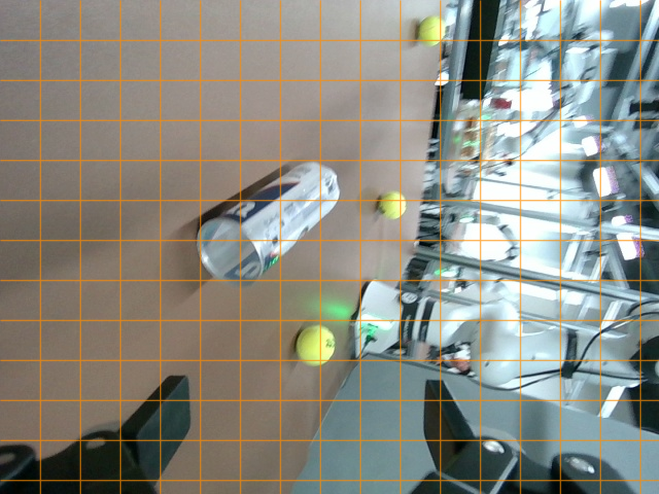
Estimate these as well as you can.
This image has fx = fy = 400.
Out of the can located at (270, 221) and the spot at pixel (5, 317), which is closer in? The spot at pixel (5, 317)
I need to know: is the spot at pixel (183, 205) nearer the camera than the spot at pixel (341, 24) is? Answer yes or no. Yes
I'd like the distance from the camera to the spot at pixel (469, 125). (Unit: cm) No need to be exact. 222 cm
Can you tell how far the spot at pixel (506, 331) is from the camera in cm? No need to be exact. 93 cm
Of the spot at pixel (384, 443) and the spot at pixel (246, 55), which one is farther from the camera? The spot at pixel (384, 443)
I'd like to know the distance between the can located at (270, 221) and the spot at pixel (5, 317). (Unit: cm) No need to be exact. 21 cm
